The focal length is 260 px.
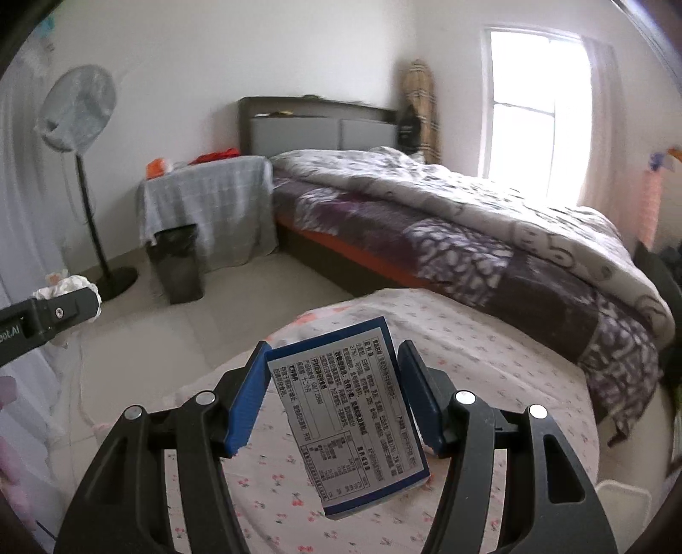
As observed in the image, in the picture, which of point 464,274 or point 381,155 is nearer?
point 464,274

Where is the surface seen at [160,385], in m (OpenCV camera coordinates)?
(-0.529, 0.309, 0.620)

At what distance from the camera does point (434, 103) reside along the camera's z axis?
7.019 feet

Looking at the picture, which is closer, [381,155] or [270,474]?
[270,474]

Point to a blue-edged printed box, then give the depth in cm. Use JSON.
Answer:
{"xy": [350, 414], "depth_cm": 9.6}

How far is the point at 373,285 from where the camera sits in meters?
0.88

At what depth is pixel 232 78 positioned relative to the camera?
1.21m

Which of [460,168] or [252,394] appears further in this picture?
[460,168]

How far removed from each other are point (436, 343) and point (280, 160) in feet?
4.70

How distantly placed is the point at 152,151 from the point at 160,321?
1.04 m

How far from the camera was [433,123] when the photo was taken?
222.0 centimetres

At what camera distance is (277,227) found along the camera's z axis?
1326 millimetres

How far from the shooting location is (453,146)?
7.445ft

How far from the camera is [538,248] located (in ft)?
1.73

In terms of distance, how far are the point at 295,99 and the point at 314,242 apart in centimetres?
115.6

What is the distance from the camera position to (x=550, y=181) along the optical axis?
1.68 meters

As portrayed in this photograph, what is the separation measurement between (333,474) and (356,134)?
2.18 metres

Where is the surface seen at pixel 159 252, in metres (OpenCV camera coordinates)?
(-0.679, -0.117, 0.843)
